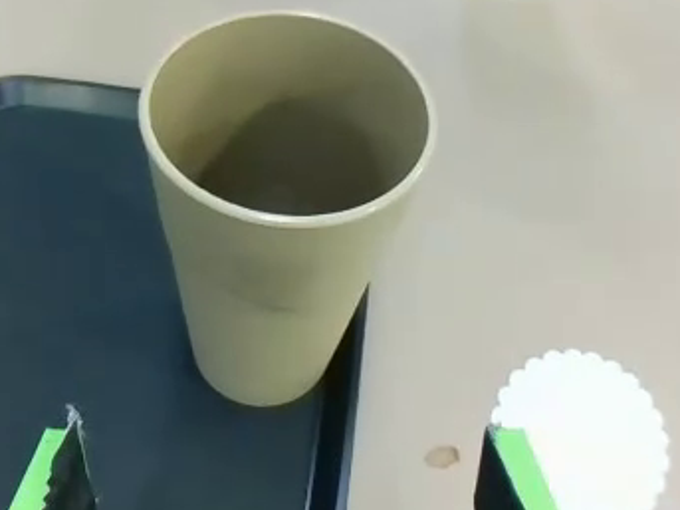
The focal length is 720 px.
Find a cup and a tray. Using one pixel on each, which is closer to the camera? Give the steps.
Cup: pixel (288, 129), depth ≈ 26.4 cm
Tray: pixel (6, 290), depth ≈ 34.0 cm
Comparison: 26.4 < 34.0
Answer: cup
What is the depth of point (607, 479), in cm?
30.4
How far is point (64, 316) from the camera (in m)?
0.335
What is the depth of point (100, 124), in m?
0.401
